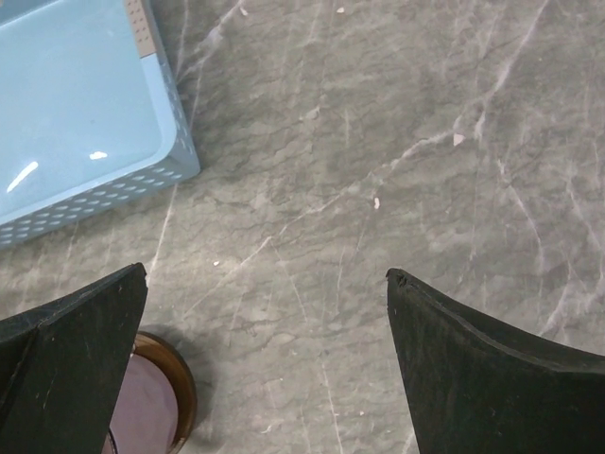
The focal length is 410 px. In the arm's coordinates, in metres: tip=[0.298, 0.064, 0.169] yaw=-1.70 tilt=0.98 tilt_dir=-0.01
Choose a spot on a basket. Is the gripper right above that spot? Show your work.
Basket: pixel (30, 132)
Going straight down, the gripper lands at: (309, 271)
Offset right in the picture ≈ -0.236 m
Offset up in the picture ≈ 0.116 m
Picture right, in the arm's axes = (cos(yaw), sin(yaw)) = (cos(-1.70), sin(-1.70)) = (-0.129, -0.992)
Picture up, in the arm's axes = (-sin(yaw), cos(yaw)) = (0.992, -0.129)
Move = offset right × picture right + offset up × picture up = -0.236 × (-0.129, -0.992) + 0.116 × (0.992, -0.129) = (0.146, 0.219) m
New position = tip + move = (0.298, 0.064) + (0.146, 0.219) = (0.444, 0.283) m
Length of the move = √(0.146² + 0.219²) = 0.263 m
Lined up (within 0.02 m)? 0.263 ≥ 0.02, so no
